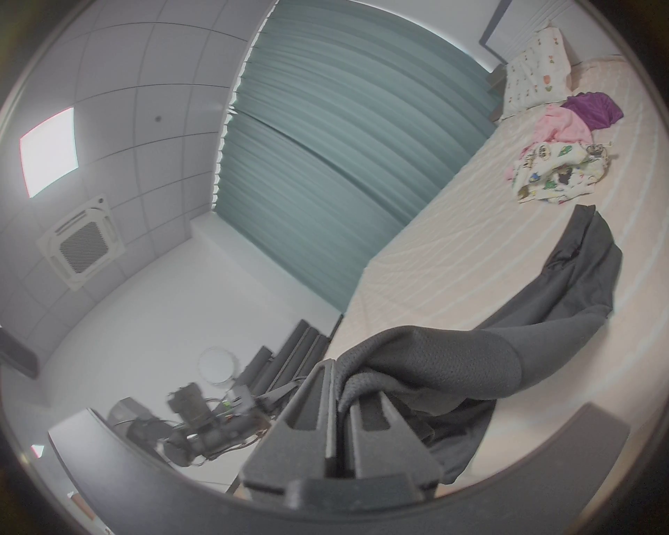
- Find the difference in distance from the camera, the spot at column 170, row 321 versus the spot at column 454, row 281. Tell me briefly.
- 1.41 m more distance.
- Give the depth of the spot at column 328, row 213 relative to the camera. Tell me briefly.
- It's roughly 2.00 m from the lens.
- Between the spot at column 286, row 364 and the spot at column 272, row 291, how much farther out is the latter? Tell me briefly.
- Something like 0.45 m.
- Report the depth value at the spot at column 272, row 328. Tell me briefly.
- That's 2.51 m.
- How far does the spot at column 256, row 227 lie from the point of view of this shot? Tell me briefly.
- Approximately 2.56 m.
